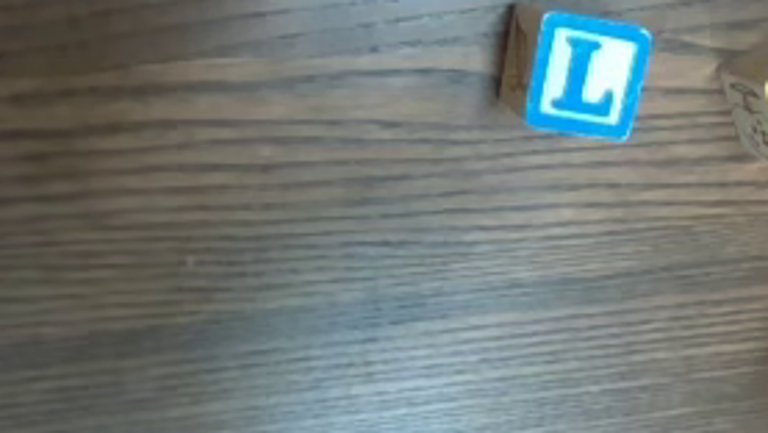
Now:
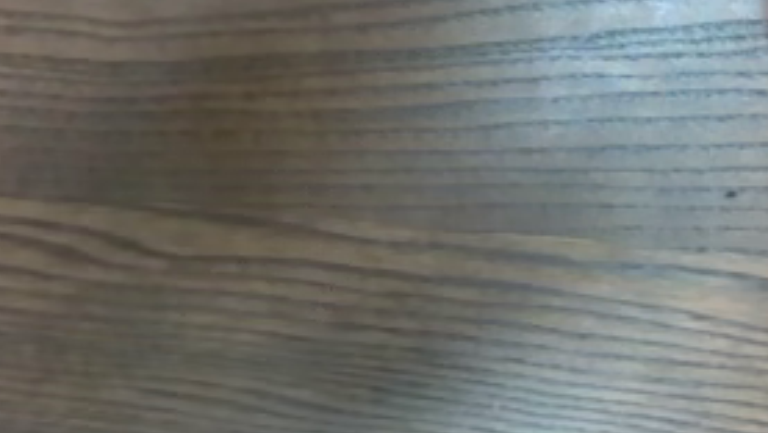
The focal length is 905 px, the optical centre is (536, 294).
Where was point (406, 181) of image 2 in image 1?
[7, 21]
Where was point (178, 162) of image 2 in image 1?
out of view
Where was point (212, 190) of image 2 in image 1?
out of view
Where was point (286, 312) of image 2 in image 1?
out of view
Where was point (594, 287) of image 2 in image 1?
[265, 110]
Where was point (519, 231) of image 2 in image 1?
[161, 60]
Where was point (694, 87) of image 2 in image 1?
out of view
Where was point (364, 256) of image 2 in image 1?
out of view
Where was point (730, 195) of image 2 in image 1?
out of view
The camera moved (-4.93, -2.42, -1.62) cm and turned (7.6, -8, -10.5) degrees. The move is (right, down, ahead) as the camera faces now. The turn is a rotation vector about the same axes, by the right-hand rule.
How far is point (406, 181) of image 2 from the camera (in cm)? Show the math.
Same point in image 1: (7, 21)
Lens distortion: small
With the camera's turn undone = (7, 21) rotated by (-7.6, 8, 10.5) degrees = (220, 89)
Parallax in x = 220 - 406 = -186 px
Pixels from centre = 220 - 536 = -316 px
Depth = (focal length * move right - pixels from centre * move ahead) / parallax = (905 * (-4.93) - (-316) * (-1.62)) / (-186) = (-4461.65 - 511.92) / (-186) = -4973.57 / (-186) = 26.7 cm
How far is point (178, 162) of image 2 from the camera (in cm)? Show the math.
Same point in image 1: out of view, so can't triangulate
Depth by eye: about 25.7 cm
